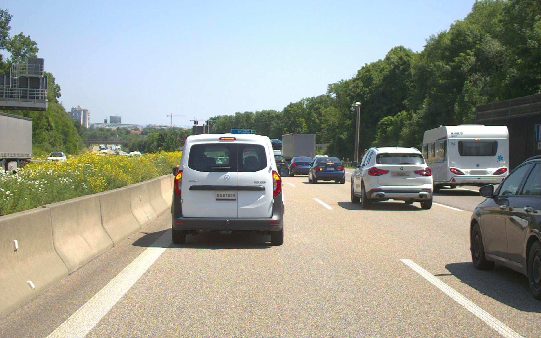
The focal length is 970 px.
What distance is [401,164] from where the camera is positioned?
2503 centimetres

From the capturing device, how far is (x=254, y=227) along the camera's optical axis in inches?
568

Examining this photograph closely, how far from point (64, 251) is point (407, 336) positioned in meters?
5.07

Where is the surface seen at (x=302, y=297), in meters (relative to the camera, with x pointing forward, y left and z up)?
(10.11, -0.35, -1.37)

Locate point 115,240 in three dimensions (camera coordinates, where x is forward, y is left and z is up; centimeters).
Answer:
(1477, 234, -113)

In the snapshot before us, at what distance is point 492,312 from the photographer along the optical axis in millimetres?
9311

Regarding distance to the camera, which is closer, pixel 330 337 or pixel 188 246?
pixel 330 337

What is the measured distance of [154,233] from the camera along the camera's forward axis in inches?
690

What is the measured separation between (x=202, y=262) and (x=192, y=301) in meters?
3.45

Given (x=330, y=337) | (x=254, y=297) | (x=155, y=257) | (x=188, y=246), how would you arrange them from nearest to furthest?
(x=330, y=337), (x=254, y=297), (x=155, y=257), (x=188, y=246)

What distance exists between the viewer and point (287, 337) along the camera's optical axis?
7937 millimetres

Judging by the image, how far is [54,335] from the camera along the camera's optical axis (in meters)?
7.89

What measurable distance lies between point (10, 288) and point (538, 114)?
47.2m

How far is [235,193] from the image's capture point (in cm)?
1445

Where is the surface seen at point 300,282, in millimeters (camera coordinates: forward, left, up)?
(11124, -362, -1340)

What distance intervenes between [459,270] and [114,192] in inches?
304

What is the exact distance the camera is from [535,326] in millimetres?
8554

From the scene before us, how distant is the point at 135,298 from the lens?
9.82 metres

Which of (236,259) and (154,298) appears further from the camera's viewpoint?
(236,259)

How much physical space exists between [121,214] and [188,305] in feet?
22.2

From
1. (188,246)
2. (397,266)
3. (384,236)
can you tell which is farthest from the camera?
(384,236)

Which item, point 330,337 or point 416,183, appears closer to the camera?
point 330,337

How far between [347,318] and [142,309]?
1971 millimetres
